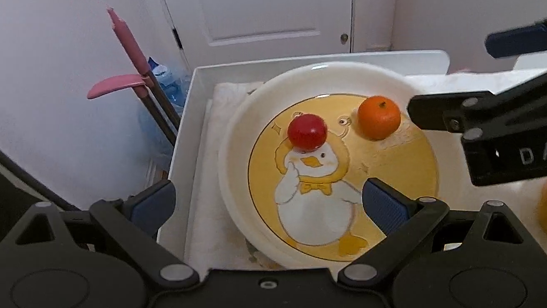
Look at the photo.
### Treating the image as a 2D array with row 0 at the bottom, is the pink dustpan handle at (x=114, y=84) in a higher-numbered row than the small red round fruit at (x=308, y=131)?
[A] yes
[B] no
[A]

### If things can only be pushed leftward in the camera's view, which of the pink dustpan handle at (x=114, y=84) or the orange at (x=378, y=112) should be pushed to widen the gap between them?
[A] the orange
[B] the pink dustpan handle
[B]

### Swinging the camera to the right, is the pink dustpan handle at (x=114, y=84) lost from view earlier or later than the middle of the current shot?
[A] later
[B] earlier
[B]

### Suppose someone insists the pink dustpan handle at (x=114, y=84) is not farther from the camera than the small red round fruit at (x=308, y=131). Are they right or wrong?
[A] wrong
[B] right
[A]

